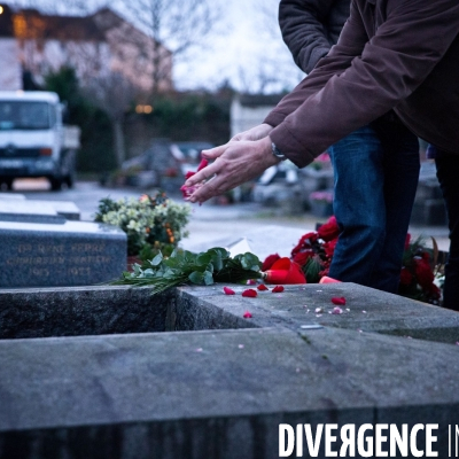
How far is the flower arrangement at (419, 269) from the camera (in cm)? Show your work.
Opposite edges: (433, 239), (426, 302)
True span ≈ 32.6 cm
Apparent span = √((433 - 426)² + (302 - 239)²) = 63 px
Focal length ≈ 800 px
Depth = focal length × true span / apparent span = 800 × 32.6 / 63 = 414.0 cm
